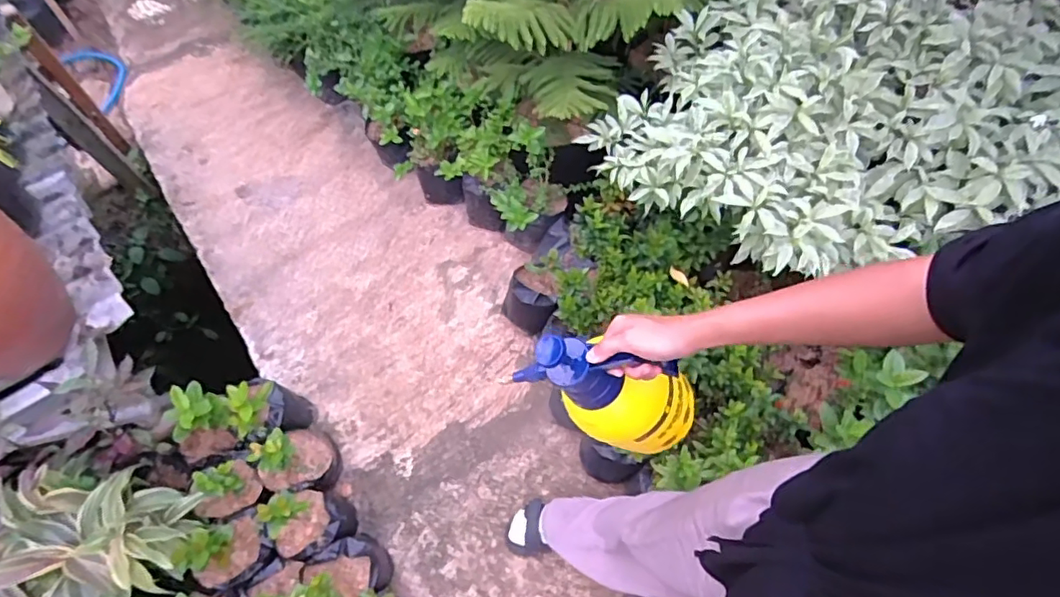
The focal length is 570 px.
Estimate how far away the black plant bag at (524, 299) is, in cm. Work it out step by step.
Edge pixels: (510, 279), (548, 320)
True size: about 14.0 cm
Size in pixels = sqrt((548 - 510)^2 + (320 - 279)^2) = 56 px
Depth = focal length * true size / size in pixels = 570 * 14.0 / 56 = 142.5 cm
